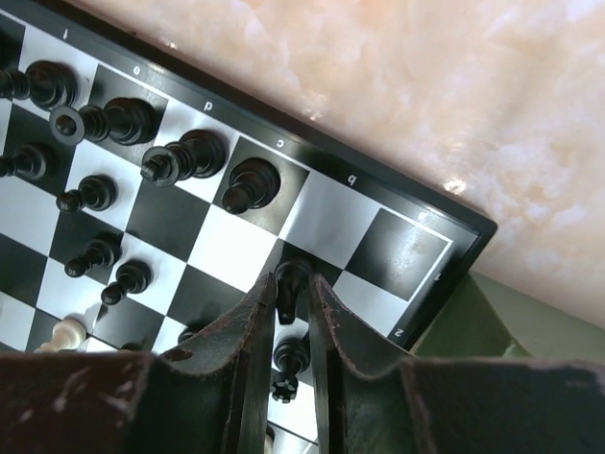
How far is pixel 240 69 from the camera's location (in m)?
0.158

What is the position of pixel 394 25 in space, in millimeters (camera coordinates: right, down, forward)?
(36, -79, 146)

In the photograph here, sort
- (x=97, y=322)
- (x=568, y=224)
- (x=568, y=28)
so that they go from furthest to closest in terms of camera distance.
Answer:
(x=97, y=322)
(x=568, y=224)
(x=568, y=28)

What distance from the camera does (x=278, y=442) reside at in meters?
0.197

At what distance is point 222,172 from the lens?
0.155 meters

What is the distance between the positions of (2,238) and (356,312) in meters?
0.173

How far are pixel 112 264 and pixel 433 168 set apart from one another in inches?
5.89

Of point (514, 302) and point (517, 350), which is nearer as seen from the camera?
point (517, 350)

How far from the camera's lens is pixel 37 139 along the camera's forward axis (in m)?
0.161

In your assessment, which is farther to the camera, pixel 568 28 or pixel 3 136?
pixel 3 136

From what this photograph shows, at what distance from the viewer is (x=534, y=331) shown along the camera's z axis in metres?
0.132

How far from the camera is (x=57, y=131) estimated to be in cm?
11.8

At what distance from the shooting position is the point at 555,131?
0.150 metres

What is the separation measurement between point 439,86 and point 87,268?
16.3 cm

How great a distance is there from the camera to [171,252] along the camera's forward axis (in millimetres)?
170

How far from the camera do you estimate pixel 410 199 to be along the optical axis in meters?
0.149

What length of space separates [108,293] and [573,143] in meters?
0.199

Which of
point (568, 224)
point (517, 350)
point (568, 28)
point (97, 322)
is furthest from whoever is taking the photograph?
point (97, 322)

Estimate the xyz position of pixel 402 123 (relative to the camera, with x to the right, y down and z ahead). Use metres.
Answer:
(0.042, -0.043, 0.157)

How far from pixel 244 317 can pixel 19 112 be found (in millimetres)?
142

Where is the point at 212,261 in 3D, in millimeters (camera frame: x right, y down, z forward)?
(-40, 15, 168)

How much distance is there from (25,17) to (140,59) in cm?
4.9

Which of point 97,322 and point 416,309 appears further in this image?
point 97,322
